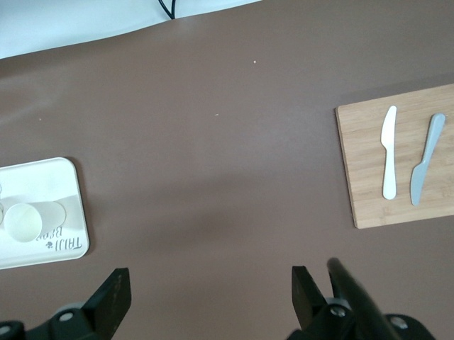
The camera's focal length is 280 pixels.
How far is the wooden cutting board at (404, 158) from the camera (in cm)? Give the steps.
Real size ≈ 23.6 cm
Edges: (394, 95), (414, 219)
Apparent size = √((414 - 394)² + (219 - 95)²) = 126 px
Depth = focal length × real size / apparent size = 280 × 23.6 / 126 = 52.4 cm
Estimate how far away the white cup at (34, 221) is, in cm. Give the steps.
Real size ≈ 6.9 cm
Edges: (33, 202), (36, 238)
Apparent size = √((36 - 33)² + (238 - 202)²) = 36 px
Depth = focal length × real size / apparent size = 280 × 6.9 / 36 = 53.7 cm
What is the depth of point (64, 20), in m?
0.57
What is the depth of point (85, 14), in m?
0.56
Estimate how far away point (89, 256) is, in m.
0.59
